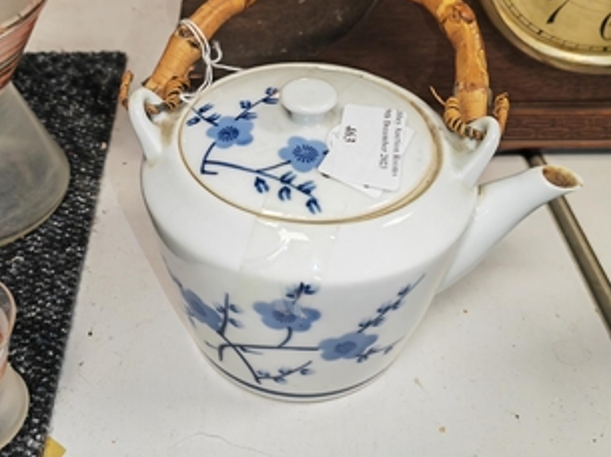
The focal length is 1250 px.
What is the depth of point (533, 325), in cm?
55.3
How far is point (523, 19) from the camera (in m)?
0.565
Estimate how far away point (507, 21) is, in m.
0.563
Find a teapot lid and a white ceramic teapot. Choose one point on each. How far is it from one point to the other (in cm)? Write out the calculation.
Teapot lid: pixel (309, 143), depth ~ 45.5 cm
White ceramic teapot: pixel (319, 193), depth ~ 44.4 cm
Difference in the image plane ~ 1.8 cm
Depth difference = 45.5 - 44.4 = 1.1 cm
Straight-line distance = sqrt(difference in the image plane**2 + depth difference**2) = sqrt(1.8**2 + 1.1**2) = 2.1 cm
